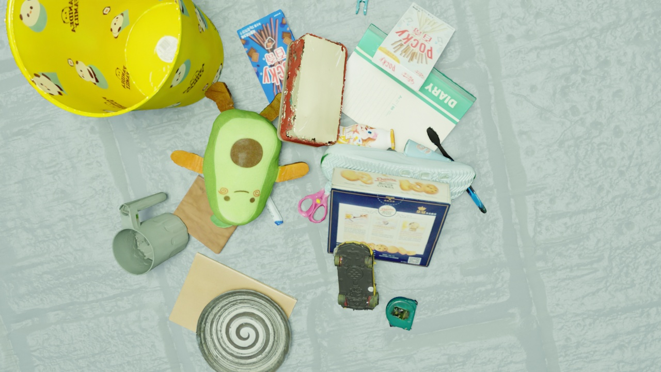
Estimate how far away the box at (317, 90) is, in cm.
75.6
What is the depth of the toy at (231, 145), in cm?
79.2
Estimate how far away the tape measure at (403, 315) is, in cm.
85.4
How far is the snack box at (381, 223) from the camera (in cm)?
77.2
